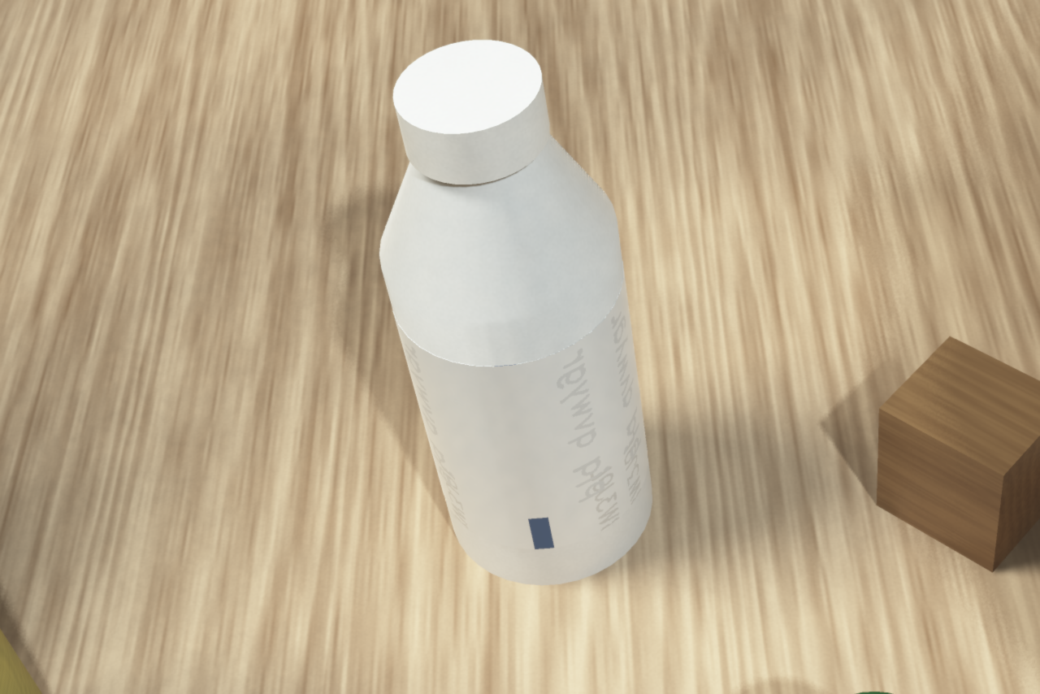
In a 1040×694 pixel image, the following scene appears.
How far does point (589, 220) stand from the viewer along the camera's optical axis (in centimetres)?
34.4

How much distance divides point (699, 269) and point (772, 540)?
0.099 metres

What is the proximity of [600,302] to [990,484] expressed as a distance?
9.9cm

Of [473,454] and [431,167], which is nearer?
[431,167]

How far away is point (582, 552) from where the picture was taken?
39.9 centimetres

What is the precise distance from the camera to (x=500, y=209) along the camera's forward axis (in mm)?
331

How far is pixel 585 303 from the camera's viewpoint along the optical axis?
34.5 cm

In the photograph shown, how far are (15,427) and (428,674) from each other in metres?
0.154

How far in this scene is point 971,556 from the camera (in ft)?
1.288

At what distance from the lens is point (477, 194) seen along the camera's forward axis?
330mm

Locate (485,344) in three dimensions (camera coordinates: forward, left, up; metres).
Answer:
(0.344, 0.007, 0.000)

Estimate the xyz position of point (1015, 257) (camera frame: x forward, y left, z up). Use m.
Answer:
(0.461, -0.139, 0.025)

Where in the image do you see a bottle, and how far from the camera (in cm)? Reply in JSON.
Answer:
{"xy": [514, 321], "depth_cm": 33.9}

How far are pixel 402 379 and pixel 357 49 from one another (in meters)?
0.161

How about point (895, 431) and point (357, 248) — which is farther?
point (357, 248)

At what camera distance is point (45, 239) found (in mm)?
526

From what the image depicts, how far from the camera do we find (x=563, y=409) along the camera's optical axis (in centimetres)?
36.2

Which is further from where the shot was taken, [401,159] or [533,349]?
[401,159]
